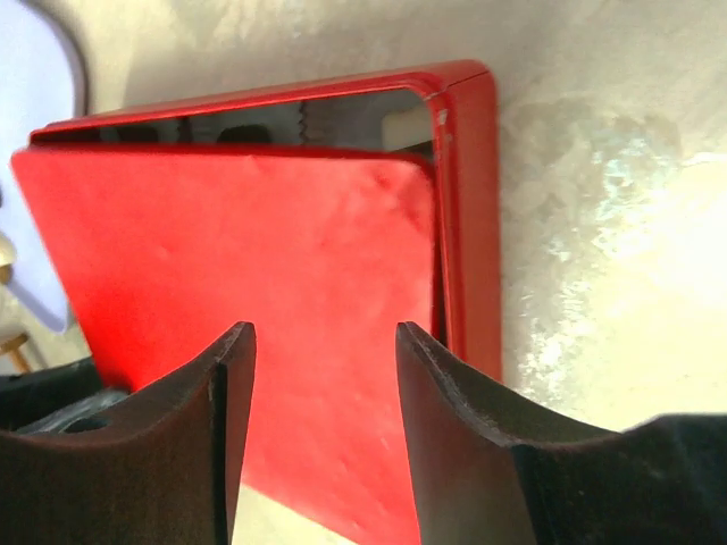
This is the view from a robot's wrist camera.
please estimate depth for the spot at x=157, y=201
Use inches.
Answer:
8.9 inches.
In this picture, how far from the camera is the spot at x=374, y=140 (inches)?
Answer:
8.7 inches.
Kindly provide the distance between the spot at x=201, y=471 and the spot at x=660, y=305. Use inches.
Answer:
7.9 inches.
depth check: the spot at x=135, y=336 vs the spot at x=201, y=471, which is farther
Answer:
The spot at x=135, y=336.
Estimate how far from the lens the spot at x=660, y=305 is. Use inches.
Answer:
8.3 inches.
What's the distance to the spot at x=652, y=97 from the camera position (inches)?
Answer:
7.2 inches.
